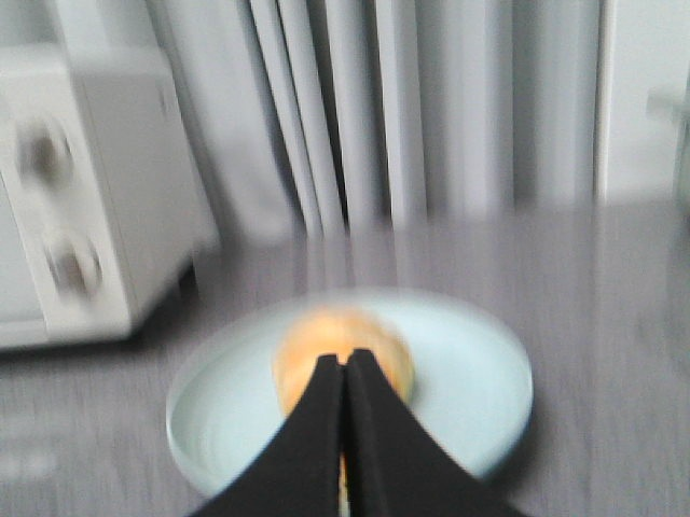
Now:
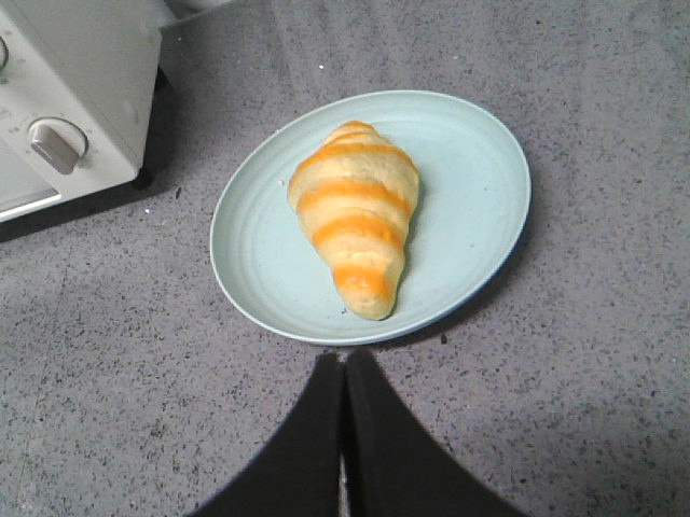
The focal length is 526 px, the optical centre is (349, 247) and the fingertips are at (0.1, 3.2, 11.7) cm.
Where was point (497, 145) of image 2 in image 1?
[500, 358]
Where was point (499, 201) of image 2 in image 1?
[497, 408]
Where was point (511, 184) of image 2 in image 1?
[512, 394]
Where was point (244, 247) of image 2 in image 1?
[208, 418]
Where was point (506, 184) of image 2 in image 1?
[506, 394]
